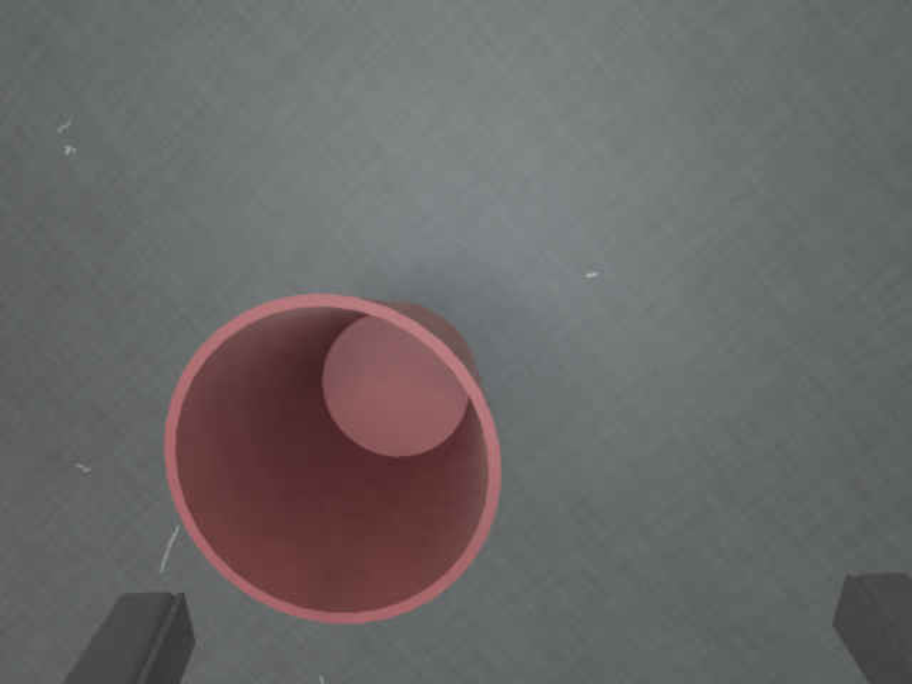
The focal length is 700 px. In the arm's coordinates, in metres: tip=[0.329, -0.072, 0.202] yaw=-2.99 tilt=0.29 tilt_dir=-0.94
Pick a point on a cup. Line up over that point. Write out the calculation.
Cup: at (335, 455)
Where the gripper would land: (530, 371)
Offset right in the image ≈ -0.069 m
Offset up in the image ≈ -0.028 m
Image right, in the arm's axes = (cos(yaw), sin(yaw)) = (cos(-2.99), sin(-2.99)) = (-0.989, -0.151)
Image up, in the arm's axes = (-sin(yaw), cos(yaw)) = (0.151, -0.989)
Move = offset right × image right + offset up × image up = -0.069 × (-0.989, -0.151) + (-0.028) × (0.151, -0.989) = (0.064, 0.038) m
Target = tip + move = (0.329, -0.072) + (0.064, 0.038) = (0.393, -0.034) m
Distance to move = √(0.064² + 0.038²) = 0.074 m
Lined up before moving (within 0.02 m)? 0.074 ≥ 0.02, so no
